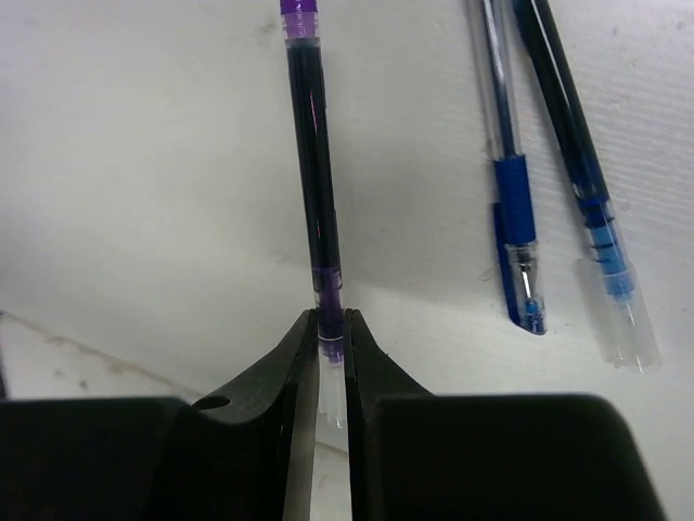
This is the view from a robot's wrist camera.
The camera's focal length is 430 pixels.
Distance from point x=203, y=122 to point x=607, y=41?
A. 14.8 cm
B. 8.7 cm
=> A.
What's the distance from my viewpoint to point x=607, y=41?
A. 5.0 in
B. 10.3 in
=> A.
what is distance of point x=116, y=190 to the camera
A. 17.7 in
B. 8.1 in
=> B.
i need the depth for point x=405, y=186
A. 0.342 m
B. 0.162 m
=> B.
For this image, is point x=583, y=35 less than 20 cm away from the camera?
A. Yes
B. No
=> A.
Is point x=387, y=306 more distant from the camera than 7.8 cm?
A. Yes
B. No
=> A.
